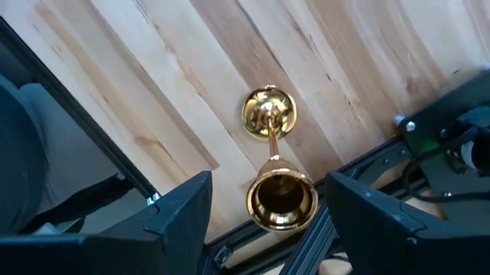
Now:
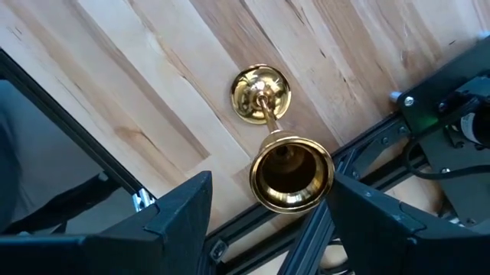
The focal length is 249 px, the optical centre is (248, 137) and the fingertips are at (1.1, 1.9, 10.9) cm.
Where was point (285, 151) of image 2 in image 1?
[280, 177]
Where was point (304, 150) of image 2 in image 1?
[294, 180]
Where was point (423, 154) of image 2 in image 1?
[424, 177]
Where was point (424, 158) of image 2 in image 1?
[425, 181]
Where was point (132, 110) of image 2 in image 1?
[151, 122]
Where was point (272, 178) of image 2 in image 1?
[267, 199]
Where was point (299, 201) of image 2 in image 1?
[286, 222]
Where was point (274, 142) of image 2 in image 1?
[269, 171]
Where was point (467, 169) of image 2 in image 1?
[469, 195]
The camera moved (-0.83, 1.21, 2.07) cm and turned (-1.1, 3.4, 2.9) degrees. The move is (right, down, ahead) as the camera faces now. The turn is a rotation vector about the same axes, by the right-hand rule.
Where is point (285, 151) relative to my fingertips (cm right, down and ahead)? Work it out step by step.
In image 1: (280, 177)
Lens distortion: small
Without the rotation = (280, 177) rotated by (1.1, -3.4, -2.9) degrees = (267, 171)
Parallax in y = 171 - 151 = 20 px
Pixels from centre = 171 - 137 = 34 px
Depth = (focal length * move down - pixels from centre * move ahead) / parallax = (249 * 1.21 - 34 * 2.07) / 20 = (301.29 - 70.38) / 20 = 230.91 / 20 = 11.5 cm
Right of the camera = (x - centre x) * depth / focal length = (285 - 248) * 11.5 / 249 = 1.7 cm
Down from the camera = (y - centre y) * depth / focal length = (151 - 137) * 11.5 / 249 = 0.6 cm
From the fingertips = (right, down, depth) - fingertips = (1.7, 0.6, 11.5) - (1.1, 1.9, 10.9) = (0.6, -1.3, 0.6) cm
Between the fingers? maybe
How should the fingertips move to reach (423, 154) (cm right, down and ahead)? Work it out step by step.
In image 1: (424, 177)
Lens distortion: small
Without the rotation = (424, 177) rotated by (1.1, -3.4, -2.9) degrees = (404, 162)
Parallax in x = 404 - 423 = -19 px
Pixels from centre = 404 - 248 = 156 px
Depth = (focal length * move right - pixels from centre * move ahead) / parallax = (249 * (-0.83) - 156 * 2.07) / (-19) = (-206.67 - 322.92) / (-19) = -529.59 / (-19) = 27.9 cm
Right of the camera ~ 19.8 cm
Down from the camera ~ 2.0 cm
From the fingertips = (right, down, depth) - fingertips = (19.8, 2.0, 27.9) - (1.1, 1.9, 10.9) = (18.7, 0.1, 17.0) cm
Between the fingers? no
